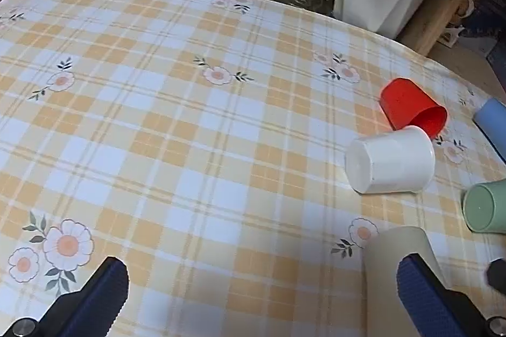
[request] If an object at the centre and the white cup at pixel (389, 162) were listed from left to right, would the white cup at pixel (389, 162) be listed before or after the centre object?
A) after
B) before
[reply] A
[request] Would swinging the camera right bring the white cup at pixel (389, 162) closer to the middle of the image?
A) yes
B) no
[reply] A
